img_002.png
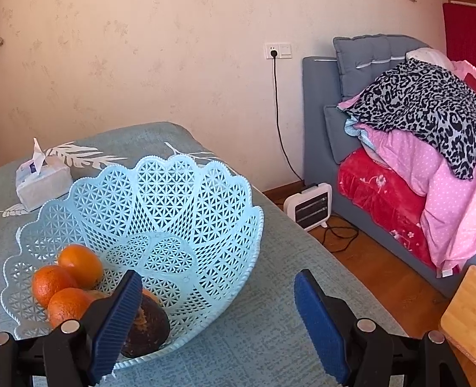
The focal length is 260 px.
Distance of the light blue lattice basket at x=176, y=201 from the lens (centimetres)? Around 25.6 centimeters
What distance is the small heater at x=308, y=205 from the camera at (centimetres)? Around 129.7 centimeters
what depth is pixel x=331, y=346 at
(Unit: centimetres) Around 7.1 centimeters
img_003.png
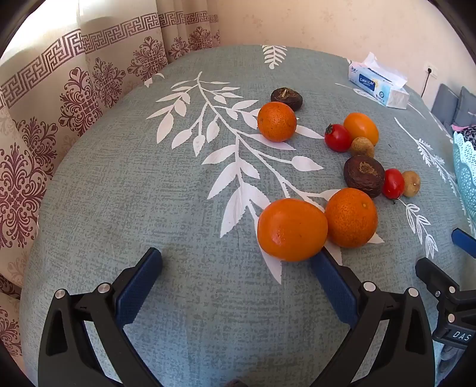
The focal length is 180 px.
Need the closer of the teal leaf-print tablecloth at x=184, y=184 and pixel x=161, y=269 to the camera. Pixel x=161, y=269
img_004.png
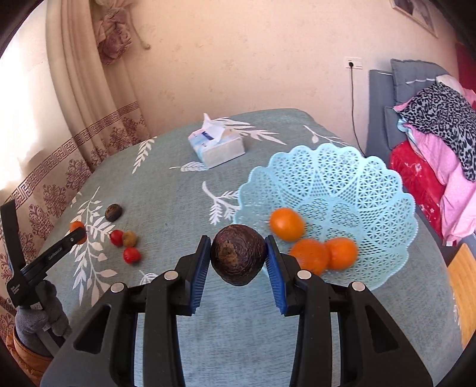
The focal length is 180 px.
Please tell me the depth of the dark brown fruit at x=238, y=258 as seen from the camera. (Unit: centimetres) Around 10.2 centimeters
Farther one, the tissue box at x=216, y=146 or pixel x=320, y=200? The tissue box at x=216, y=146
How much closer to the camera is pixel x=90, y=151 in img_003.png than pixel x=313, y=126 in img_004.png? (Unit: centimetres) 27.4 centimeters
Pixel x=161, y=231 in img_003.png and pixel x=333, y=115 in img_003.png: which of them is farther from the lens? Pixel x=333, y=115 in img_003.png
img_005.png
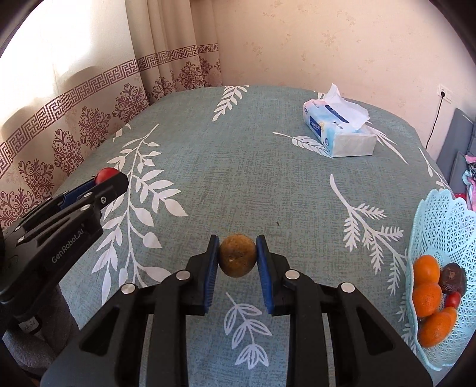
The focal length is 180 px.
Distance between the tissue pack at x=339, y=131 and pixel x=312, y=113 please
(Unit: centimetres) Around 7.5 centimeters
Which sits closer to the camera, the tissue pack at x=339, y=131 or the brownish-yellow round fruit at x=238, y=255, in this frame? The brownish-yellow round fruit
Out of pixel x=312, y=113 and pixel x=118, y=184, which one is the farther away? Pixel x=312, y=113
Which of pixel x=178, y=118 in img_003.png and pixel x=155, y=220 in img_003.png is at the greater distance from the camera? Pixel x=178, y=118 in img_003.png
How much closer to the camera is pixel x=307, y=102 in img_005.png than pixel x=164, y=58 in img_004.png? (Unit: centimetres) 53.0 centimeters
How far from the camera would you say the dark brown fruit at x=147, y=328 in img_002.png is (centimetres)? Around 11.6 centimeters
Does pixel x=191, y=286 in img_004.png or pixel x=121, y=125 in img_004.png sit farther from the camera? Pixel x=121, y=125 in img_004.png
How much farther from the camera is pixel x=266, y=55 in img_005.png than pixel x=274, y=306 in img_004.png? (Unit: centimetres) 62.7 centimeters
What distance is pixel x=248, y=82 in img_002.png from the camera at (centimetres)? Around 127.7 centimeters
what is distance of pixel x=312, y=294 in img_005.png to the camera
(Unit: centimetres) Around 6.0 centimeters
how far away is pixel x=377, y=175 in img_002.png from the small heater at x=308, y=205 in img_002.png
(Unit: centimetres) Around 38.8 centimeters
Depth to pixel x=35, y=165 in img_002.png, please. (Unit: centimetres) Around 34.2 centimeters
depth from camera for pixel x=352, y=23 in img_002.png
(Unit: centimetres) Around 139.3 centimeters
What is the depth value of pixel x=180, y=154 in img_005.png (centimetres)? Around 28.5 centimeters
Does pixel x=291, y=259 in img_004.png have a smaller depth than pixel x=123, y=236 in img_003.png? Yep
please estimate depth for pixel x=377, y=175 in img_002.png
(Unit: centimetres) Around 114.3 centimeters
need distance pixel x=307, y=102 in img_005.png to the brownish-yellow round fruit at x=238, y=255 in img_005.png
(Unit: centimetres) Around 31.1 centimeters
